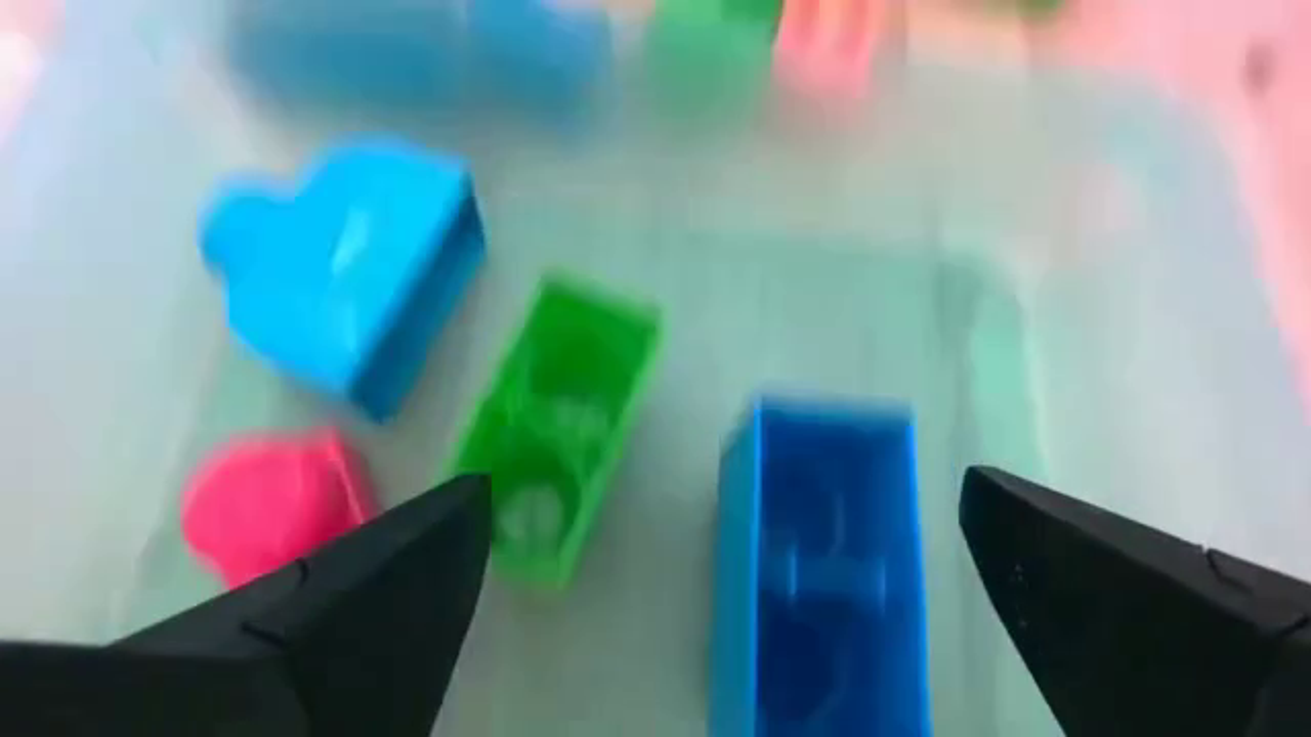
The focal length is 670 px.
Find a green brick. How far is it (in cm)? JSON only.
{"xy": [554, 428], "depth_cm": 14.3}
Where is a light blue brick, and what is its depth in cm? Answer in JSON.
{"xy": [351, 258], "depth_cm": 15.6}
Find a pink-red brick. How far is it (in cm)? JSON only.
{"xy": [269, 502], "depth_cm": 13.2}
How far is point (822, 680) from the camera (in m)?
0.131
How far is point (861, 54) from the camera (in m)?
0.214
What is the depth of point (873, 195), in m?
0.220
